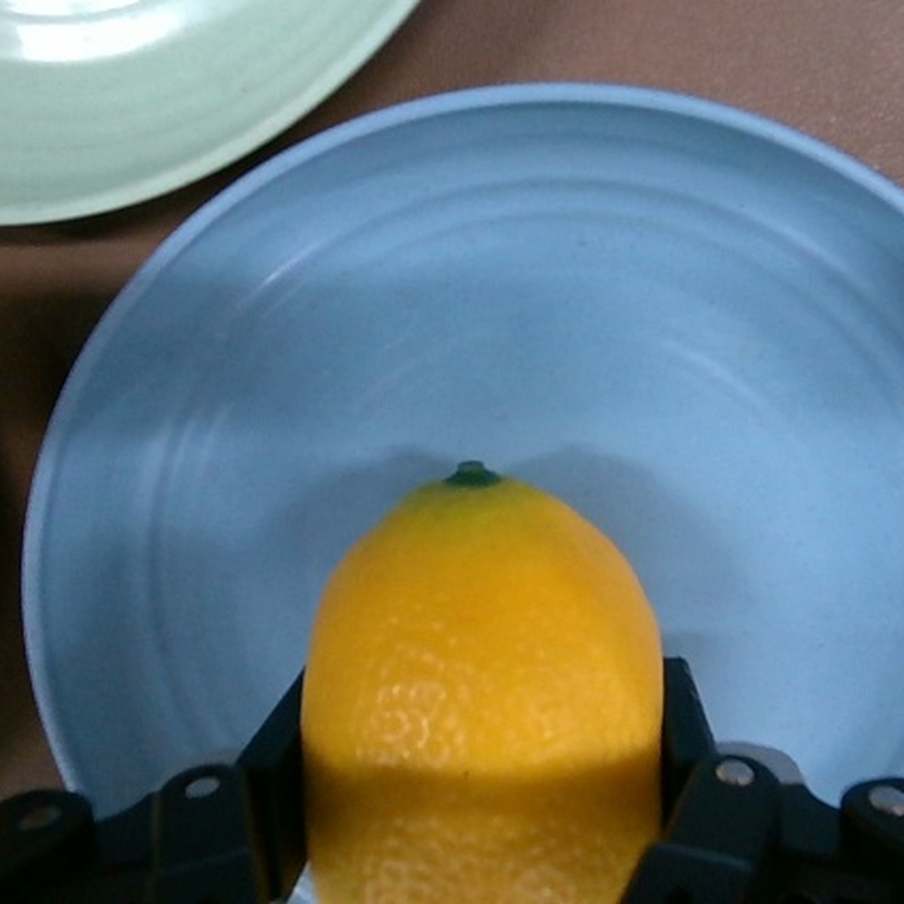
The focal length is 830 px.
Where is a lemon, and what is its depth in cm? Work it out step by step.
Position in the image: (480, 668)
Opposite edges: (303, 685), (662, 685)
Apparent span = 662 - 303 = 359 px
Physical span ≈ 5.2 cm
Distance from the camera = focal length · physical span / apparent span = 830 · 5.2 / 359 = 12.0 cm
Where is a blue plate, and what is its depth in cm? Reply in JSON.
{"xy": [821, 414], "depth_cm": 15.2}
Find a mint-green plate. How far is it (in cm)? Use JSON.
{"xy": [118, 7], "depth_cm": 14.6}
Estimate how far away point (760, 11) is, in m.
0.149
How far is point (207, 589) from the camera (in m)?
0.161
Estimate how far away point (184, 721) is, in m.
0.163
